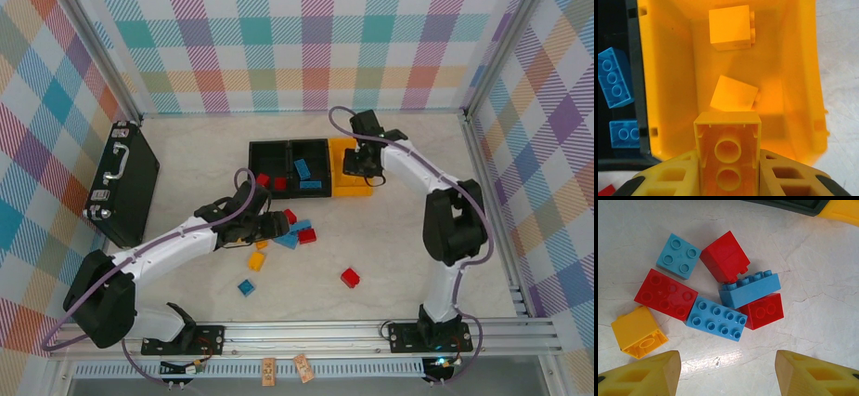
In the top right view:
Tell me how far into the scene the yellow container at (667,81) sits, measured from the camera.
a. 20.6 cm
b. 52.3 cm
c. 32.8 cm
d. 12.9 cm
d. 12.9 cm
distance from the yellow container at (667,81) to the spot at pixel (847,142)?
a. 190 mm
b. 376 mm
a. 190 mm
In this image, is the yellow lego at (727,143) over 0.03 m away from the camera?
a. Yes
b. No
a. Yes
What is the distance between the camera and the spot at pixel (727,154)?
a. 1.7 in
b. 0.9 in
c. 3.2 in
c. 3.2 in
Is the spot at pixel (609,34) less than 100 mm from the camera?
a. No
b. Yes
a. No
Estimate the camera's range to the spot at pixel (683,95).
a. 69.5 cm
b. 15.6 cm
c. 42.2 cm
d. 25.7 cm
b. 15.6 cm
